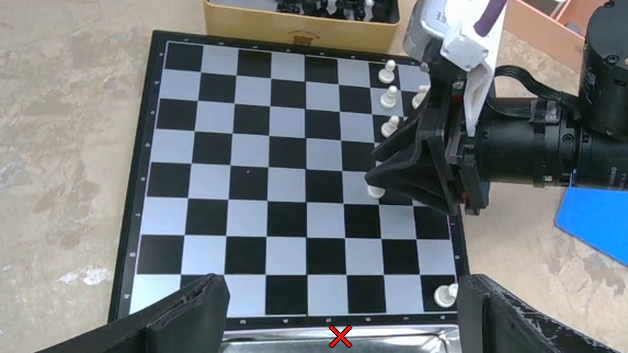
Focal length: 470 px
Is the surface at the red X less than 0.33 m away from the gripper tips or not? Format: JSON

{"value": true}

